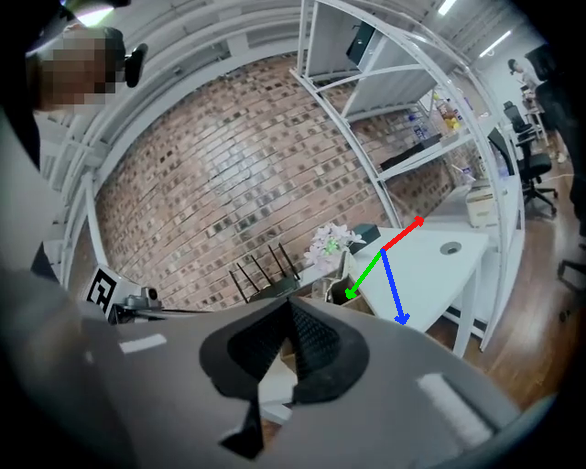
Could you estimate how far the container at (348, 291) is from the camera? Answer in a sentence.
As far as I can tell, the container at (348, 291) is 29.2 cm from the camera.
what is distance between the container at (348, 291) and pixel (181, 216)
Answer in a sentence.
The container at (348, 291) and pixel (181, 216) sit about 95.9 cm from each other.
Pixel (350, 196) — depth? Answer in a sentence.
From the viewpoint of this photo, pixel (350, 196) is 74.8 cm away.
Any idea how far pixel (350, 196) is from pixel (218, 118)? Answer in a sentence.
Going straight from pixel (350, 196) to pixel (218, 118) covers 99.4 cm.
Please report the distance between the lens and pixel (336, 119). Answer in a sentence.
In camera coordinates, pixel (336, 119) has a depth of 67.2 cm.
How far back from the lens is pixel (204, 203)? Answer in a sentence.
The estimated depth of pixel (204, 203) from the camera is 73.3 cm.
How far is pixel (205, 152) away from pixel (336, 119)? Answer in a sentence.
The real-world distance between pixel (205, 152) and pixel (336, 119) is approximately 82.3 cm.
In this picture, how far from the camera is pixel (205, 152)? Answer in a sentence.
Looking through the camera, pixel (205, 152) is about 71.7 cm away.
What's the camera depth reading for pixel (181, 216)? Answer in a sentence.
Along the camera's viewing axis, pixel (181, 216) is 73.0 cm out.
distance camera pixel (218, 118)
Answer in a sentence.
Pixel (218, 118) sits 70.6 cm from the camera.
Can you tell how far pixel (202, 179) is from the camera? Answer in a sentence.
Pixel (202, 179) lies at roughly 72.5 cm from the camera.
